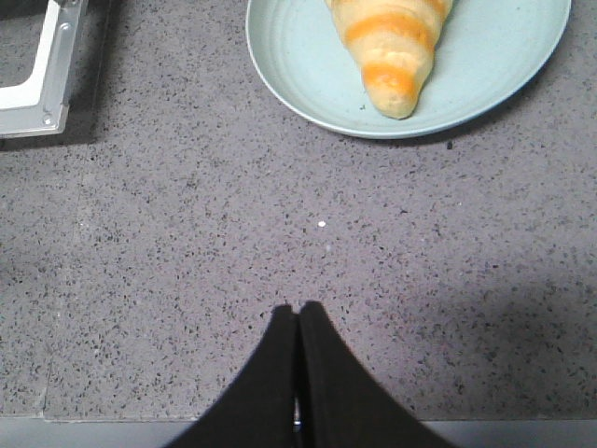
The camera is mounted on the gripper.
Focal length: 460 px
Q: If this photo were rotated a quarter turn clockwise, which part would the plate at (496,44) end up in, top or bottom?
A: bottom
Q: If you faced the camera, which of your ears, right or left, would be nearer to the bread at (390,36)?
A: left
